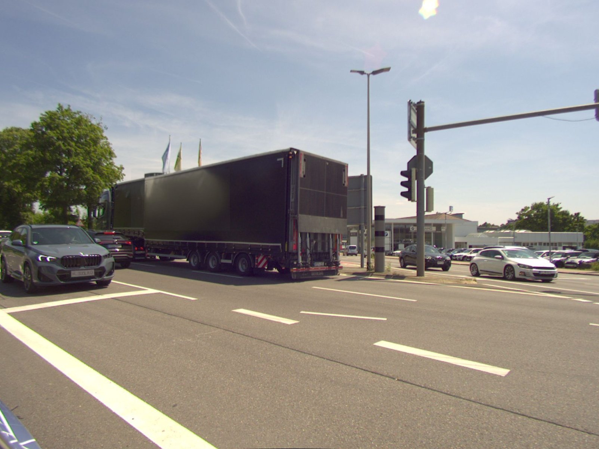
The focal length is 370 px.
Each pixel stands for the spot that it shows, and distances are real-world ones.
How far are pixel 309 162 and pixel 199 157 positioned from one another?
3214 cm

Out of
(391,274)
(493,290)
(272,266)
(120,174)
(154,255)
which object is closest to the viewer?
(493,290)

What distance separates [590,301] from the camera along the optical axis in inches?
336

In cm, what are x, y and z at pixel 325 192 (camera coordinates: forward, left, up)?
(1093, -77, 90)

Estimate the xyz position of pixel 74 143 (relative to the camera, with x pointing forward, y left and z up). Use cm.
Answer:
(4944, 3003, 1058)

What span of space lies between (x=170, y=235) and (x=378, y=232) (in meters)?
8.66

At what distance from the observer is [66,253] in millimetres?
8675

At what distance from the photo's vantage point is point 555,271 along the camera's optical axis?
49.1 ft

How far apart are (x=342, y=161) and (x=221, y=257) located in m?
5.52

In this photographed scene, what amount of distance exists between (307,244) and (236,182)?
383 cm

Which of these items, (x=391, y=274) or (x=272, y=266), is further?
(x=391, y=274)

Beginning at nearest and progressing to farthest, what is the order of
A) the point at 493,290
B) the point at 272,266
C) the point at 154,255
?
the point at 493,290 < the point at 272,266 < the point at 154,255

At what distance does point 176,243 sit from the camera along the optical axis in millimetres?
15603

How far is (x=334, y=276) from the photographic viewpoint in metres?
11.7

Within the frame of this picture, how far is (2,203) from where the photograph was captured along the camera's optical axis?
59941 millimetres

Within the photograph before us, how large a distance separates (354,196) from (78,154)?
44804 millimetres

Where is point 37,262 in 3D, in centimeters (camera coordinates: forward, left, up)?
(838, 593, -84)

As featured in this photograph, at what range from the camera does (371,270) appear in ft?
49.2

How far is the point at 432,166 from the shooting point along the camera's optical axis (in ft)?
44.8

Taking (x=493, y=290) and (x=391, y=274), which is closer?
(x=493, y=290)

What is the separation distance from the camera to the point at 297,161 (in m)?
11.1

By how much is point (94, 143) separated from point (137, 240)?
1575 inches

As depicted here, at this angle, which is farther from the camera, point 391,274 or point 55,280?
point 391,274
